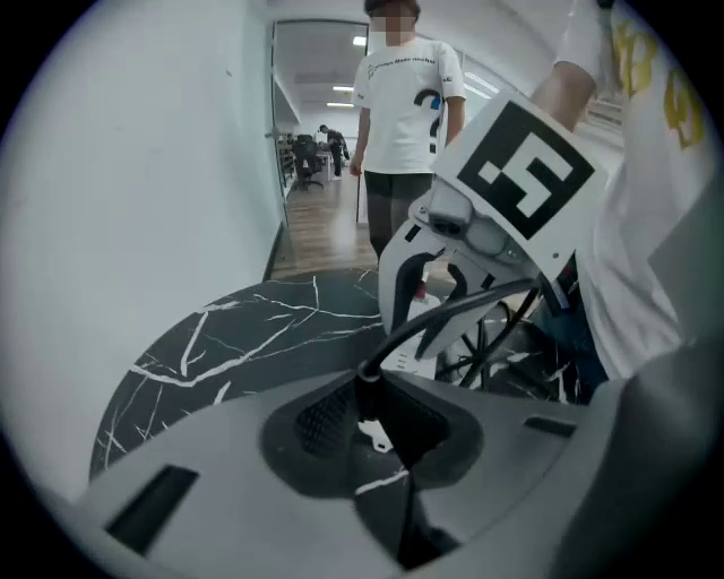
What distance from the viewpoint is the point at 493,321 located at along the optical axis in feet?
0.776

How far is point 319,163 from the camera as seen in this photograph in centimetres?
326.9

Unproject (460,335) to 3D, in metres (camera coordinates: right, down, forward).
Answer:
(0.079, 0.036, 0.123)

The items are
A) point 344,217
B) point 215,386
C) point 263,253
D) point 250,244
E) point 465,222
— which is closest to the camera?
point 465,222

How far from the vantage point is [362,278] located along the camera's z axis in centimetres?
28.5

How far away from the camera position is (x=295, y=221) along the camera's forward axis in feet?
7.193

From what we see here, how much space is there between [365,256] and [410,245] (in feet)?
5.206

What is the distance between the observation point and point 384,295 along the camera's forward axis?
0.153 metres

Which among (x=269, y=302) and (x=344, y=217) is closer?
(x=269, y=302)

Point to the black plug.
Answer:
(369,390)

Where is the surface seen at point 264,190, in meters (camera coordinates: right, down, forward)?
(-0.835, -0.854, 1.215)

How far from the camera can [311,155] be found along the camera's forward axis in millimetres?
2943

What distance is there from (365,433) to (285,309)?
182 millimetres

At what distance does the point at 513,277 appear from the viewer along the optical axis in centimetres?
9.3

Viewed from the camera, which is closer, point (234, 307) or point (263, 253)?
point (234, 307)

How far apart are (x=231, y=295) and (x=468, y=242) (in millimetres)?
314

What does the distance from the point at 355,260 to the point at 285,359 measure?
1494 millimetres

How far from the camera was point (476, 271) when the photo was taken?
0.108 m
